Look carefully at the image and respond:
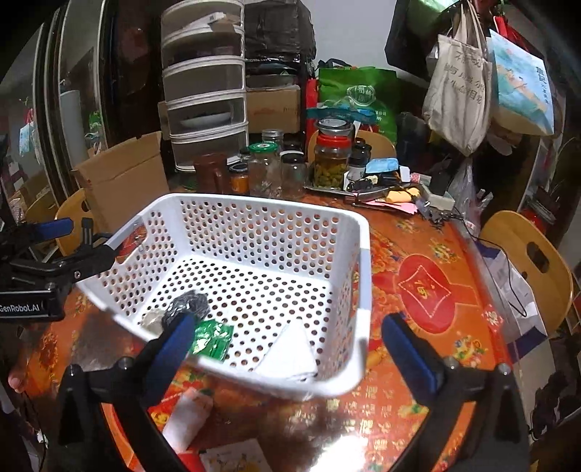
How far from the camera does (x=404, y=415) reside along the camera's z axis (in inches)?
6.97

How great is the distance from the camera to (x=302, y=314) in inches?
11.05

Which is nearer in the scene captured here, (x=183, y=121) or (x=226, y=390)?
(x=226, y=390)

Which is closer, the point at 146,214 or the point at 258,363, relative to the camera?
the point at 258,363

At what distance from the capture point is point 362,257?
0.198m

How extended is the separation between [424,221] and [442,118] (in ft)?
1.301

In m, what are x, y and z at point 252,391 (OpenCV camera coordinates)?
(-0.040, 0.160, 0.214)

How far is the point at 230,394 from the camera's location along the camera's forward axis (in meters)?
0.208

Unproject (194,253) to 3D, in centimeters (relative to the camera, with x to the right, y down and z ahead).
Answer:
(-16.4, 0.7, 36.8)

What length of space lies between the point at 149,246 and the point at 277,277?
203 millimetres

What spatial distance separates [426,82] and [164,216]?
4.477 feet

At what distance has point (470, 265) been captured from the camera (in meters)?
0.359

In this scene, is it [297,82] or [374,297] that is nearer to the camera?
[374,297]

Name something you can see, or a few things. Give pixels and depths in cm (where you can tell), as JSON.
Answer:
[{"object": "white packet", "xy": [186, 418], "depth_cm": 15.9}, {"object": "printed card", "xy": [235, 458]}]

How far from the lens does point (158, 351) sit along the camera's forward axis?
7.2 centimetres

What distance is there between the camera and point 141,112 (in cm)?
77.5

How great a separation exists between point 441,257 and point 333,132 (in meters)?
0.381

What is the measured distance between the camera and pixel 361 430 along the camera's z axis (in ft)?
0.564
